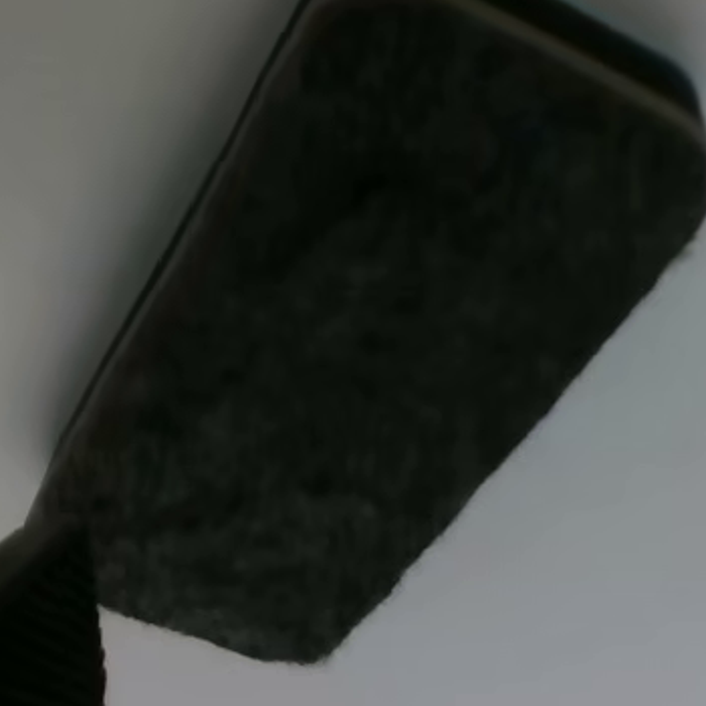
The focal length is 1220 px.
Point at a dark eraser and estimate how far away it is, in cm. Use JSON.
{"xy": [456, 178], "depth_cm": 14.3}
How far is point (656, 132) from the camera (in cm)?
13.8
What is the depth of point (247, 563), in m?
0.182
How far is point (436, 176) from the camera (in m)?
0.143
